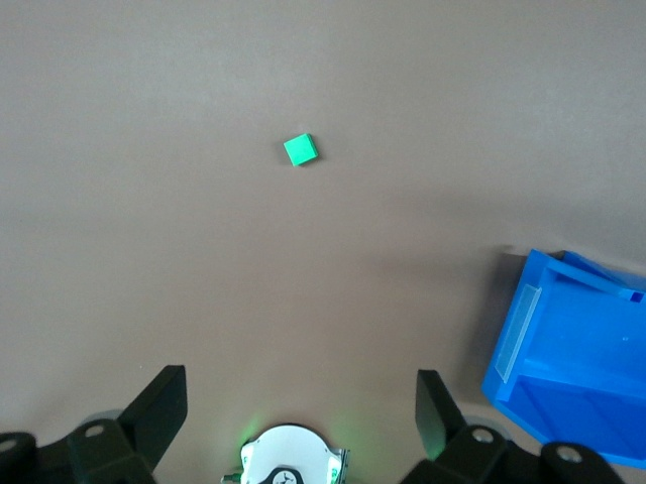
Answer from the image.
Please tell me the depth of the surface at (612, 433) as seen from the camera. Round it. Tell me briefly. 0.55 metres, roughly.
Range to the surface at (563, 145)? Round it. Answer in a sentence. The surface at (563, 145) sits about 0.54 metres away.
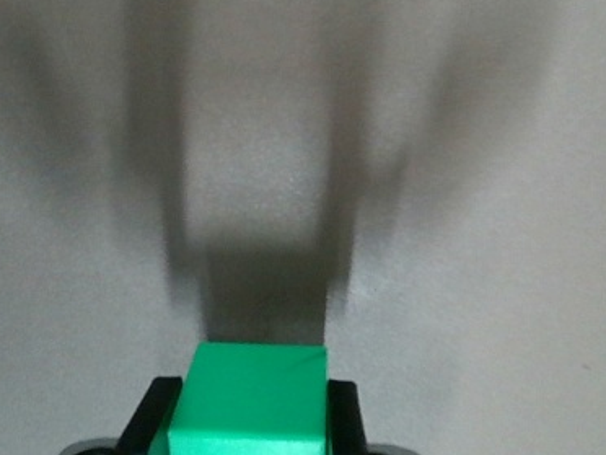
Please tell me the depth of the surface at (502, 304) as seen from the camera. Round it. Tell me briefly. 0.18 metres, roughly.
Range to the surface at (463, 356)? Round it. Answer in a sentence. The surface at (463, 356) sits about 0.19 metres away.
